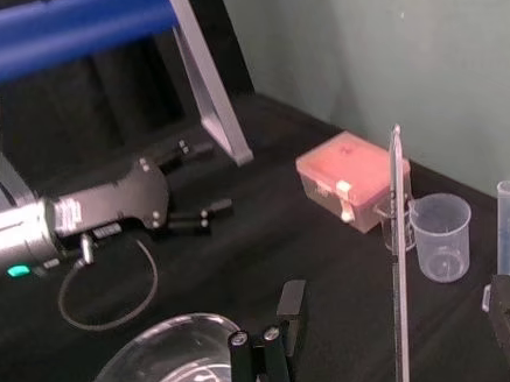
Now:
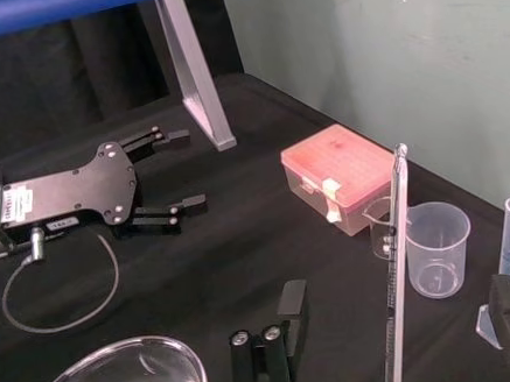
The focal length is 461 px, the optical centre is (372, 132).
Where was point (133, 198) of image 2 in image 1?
[168, 205]
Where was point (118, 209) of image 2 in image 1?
[155, 214]
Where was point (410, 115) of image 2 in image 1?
[415, 123]
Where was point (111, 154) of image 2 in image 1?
[145, 167]
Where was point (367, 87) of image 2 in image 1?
[372, 99]
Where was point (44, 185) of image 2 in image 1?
[89, 197]
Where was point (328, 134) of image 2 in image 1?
[338, 141]
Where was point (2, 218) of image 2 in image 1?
[56, 227]
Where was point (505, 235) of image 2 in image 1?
[500, 216]
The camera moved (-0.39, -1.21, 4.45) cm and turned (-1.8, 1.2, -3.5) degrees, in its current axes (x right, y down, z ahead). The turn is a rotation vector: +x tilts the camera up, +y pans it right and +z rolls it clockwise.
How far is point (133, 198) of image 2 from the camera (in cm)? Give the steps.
In image 1: (168, 205)
Lens distortion: small
With the camera's turn undone = (168, 205) rotated by (1.8, -1.2, 3.5) degrees = (154, 178)
Disparity in x = 154 − 133 = 21 px
Pixels from centre = 154 − 372 = -218 px
Depth = (focal length × move right − pixels from centre × move ahead) / disparity = (461 × (-0.39) − (-218) × 4.45) / 21 = (-179.79 − (-970.1)) / 21 = 790.31 / 21 = 37.6 cm
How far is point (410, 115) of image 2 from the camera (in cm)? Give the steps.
In image 1: (415, 123)
Lens distortion: small
With the camera's turn undone = (415, 123) rotated by (1.8, -1.2, 3.5) degrees = (406, 111)
Disparity in x = 406 − 410 = -4 px, too small to triangulate
Depth ≈ 98.7 cm
